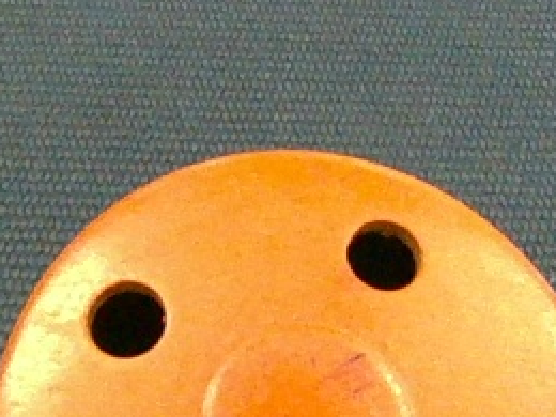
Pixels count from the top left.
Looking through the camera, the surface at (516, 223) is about 15 centimetres away.
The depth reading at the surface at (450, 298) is 8 centimetres.
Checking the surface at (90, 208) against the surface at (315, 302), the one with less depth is the surface at (315, 302).
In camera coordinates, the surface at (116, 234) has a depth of 8 centimetres.
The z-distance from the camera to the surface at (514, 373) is 8 centimetres.
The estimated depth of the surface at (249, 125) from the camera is 16 centimetres.
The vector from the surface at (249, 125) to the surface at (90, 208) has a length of 3 centimetres.
